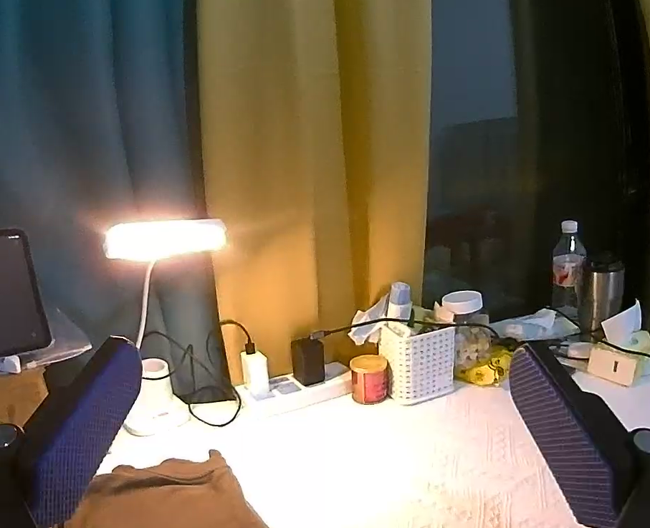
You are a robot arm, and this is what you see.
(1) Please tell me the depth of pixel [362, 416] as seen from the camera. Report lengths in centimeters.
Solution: Roughly 61.9 cm
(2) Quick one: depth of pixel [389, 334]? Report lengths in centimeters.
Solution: Roughly 65.5 cm
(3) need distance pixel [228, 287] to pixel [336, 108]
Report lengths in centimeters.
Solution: Roughly 31.6 cm
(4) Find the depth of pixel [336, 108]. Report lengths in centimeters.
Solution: Roughly 64.3 cm
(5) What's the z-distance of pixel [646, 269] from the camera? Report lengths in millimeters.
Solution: Roughly 892 mm
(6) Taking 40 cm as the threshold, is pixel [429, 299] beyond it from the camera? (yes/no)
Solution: Yes
